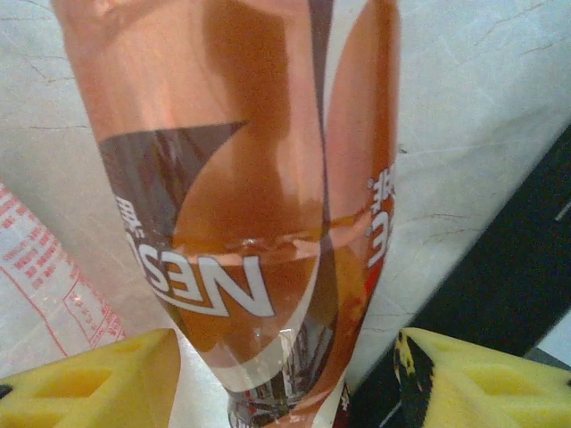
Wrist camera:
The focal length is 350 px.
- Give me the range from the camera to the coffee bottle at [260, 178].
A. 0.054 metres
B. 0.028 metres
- A
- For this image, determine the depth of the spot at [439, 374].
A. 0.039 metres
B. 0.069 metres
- B
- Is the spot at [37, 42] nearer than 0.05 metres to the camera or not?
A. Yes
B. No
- B
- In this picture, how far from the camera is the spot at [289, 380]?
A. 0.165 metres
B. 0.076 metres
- B
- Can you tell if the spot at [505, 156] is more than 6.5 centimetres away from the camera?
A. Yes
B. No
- A
